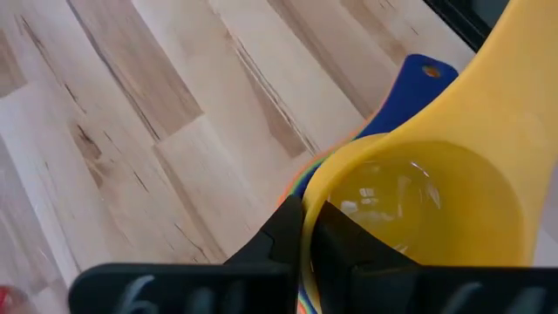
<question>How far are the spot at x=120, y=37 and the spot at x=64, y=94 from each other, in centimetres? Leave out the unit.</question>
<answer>6.1</answer>
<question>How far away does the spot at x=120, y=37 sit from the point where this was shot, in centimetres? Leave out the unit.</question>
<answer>22.0</answer>
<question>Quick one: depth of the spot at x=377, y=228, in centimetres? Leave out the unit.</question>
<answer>12.7</answer>
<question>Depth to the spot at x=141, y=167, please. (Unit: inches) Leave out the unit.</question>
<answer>7.6</answer>
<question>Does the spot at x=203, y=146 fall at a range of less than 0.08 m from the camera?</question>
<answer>no</answer>
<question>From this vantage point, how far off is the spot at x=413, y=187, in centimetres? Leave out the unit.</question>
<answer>12.5</answer>
